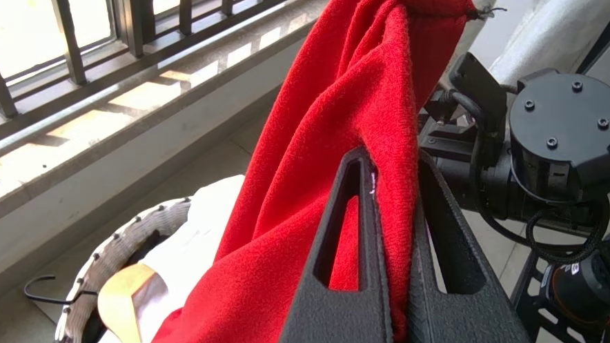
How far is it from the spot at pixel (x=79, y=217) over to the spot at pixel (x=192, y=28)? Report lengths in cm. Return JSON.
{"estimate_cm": 48.4}

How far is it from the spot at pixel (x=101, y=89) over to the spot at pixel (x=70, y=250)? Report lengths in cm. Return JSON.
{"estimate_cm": 37.4}

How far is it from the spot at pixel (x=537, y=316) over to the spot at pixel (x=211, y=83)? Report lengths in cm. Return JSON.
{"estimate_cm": 82.0}

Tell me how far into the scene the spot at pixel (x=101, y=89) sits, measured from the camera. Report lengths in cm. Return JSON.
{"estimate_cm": 92.2}

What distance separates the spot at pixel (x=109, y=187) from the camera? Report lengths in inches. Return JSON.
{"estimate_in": 40.4}

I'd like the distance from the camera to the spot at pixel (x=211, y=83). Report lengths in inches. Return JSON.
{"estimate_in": 41.8}

